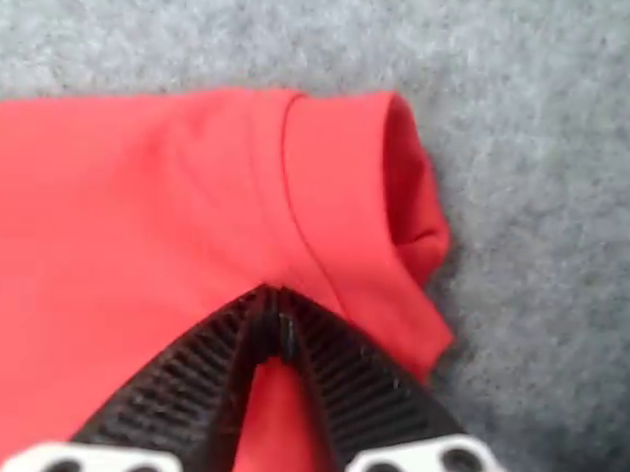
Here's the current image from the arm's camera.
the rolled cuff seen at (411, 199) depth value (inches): 4.6
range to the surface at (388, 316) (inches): 4.6
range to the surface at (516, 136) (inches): 4.7
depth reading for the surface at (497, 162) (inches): 4.7
